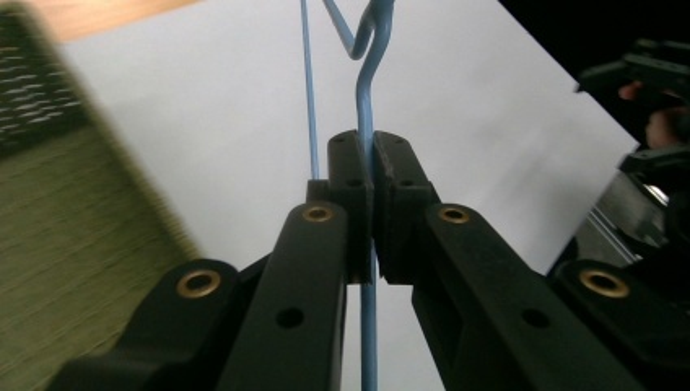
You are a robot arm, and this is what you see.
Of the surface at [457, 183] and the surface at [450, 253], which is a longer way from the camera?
The surface at [457, 183].
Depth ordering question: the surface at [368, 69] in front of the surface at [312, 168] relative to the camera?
Yes.
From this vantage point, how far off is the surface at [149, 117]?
~13.2 in.
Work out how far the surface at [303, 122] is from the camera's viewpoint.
~15.2 in.
